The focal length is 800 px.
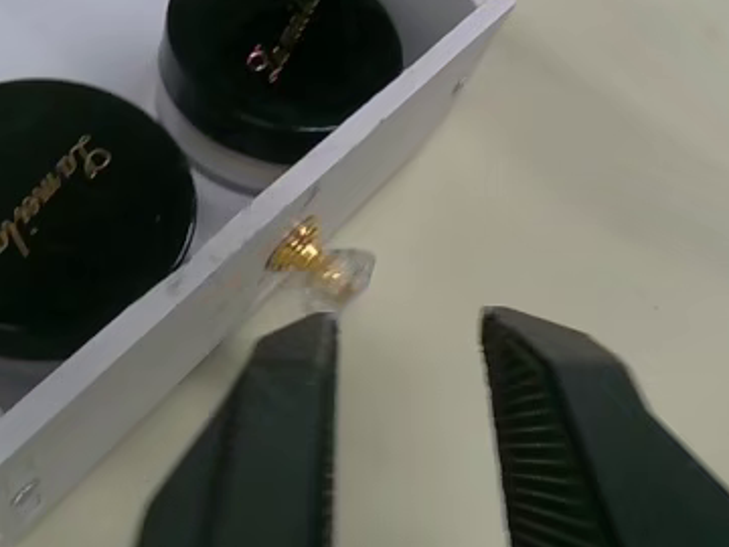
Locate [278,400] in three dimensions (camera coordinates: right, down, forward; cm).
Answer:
(-0.8, 1.2, 7.5)

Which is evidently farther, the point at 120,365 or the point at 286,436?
the point at 120,365

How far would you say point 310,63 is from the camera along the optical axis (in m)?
0.168

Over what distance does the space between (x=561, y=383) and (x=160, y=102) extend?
12.7 centimetres

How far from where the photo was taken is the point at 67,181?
140 mm

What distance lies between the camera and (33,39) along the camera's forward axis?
185 millimetres

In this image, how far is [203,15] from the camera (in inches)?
6.58

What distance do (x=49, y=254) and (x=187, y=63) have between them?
0.051m

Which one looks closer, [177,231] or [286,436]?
[286,436]

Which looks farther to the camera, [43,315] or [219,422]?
[43,315]

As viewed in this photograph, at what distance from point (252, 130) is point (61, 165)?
0.125 ft

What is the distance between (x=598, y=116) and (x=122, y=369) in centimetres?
16.8

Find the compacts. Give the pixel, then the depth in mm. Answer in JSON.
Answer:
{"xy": [152, 142], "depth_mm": 148}

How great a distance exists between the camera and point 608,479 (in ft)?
0.215

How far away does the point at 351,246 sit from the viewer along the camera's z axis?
190 millimetres

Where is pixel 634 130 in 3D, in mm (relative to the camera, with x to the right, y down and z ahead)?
(80, -43, 237)

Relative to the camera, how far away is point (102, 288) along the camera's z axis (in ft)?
0.436

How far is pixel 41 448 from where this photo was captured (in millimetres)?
116
